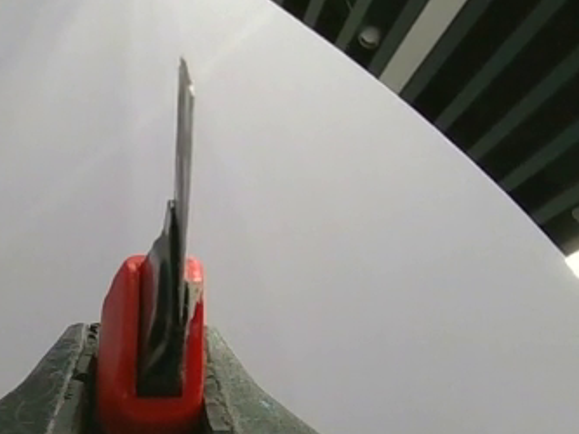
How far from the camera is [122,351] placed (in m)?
0.110

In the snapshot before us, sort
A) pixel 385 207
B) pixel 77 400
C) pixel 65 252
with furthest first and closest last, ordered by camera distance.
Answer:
1. pixel 385 207
2. pixel 65 252
3. pixel 77 400

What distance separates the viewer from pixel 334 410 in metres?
0.741

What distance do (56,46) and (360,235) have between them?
0.409 meters

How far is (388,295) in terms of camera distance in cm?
79.7

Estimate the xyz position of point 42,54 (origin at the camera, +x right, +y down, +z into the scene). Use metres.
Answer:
(-0.286, -0.189, 0.844)

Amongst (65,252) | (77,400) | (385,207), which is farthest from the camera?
(385,207)

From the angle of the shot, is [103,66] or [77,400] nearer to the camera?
[77,400]

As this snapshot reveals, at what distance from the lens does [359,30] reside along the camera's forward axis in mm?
2788

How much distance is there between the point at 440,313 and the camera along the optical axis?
0.801 meters

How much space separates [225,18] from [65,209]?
30.5 cm

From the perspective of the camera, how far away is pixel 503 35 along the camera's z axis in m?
2.375

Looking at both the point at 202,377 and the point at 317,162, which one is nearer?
the point at 202,377

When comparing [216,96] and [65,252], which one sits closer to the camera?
[65,252]

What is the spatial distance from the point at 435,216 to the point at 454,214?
22 mm

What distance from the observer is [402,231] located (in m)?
0.828

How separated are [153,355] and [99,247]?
0.693m

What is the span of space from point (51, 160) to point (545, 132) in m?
2.005

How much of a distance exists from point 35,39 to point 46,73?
49 mm

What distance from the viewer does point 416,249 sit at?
0.823 meters

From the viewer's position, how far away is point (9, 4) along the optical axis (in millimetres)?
861

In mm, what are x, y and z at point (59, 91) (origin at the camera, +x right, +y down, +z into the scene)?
(-261, -144, 832)

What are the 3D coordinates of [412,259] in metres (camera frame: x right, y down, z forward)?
(0.124, 0.045, 0.817)
